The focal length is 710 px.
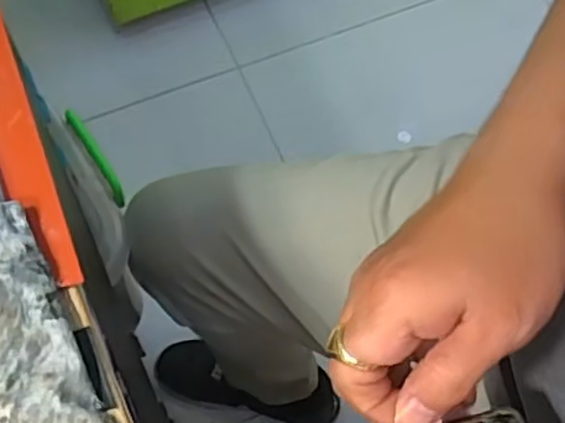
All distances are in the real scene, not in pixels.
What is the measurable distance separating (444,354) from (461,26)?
1.352m

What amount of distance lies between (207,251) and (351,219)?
0.413 ft

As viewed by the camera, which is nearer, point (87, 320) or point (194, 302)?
point (87, 320)

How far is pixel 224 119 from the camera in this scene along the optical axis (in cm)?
141.9

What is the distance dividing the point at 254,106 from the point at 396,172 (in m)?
0.878

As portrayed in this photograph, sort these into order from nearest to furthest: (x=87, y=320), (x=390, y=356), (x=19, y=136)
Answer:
1. (x=390, y=356)
2. (x=87, y=320)
3. (x=19, y=136)

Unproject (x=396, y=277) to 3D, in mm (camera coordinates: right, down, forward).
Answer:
(45, 27, 282)

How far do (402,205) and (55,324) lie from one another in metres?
0.328

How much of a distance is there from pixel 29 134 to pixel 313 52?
1.109m

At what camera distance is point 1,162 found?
1.147 feet

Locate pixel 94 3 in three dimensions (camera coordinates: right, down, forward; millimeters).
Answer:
(-357, -386, 1421)

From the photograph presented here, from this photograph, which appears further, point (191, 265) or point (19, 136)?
point (191, 265)

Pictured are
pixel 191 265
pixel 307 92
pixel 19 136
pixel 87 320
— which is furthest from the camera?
pixel 307 92

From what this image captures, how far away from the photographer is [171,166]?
140.3 centimetres

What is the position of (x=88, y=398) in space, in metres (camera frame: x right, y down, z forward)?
(-0.084, 0.081, 0.298)

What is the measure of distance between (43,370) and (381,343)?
0.144 metres

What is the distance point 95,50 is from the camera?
1.331 m

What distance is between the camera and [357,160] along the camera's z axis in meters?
0.607

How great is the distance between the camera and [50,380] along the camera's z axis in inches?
11.56

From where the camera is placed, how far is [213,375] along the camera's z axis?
3.366 feet

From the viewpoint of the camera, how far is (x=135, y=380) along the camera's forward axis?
530mm

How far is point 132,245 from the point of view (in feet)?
2.107
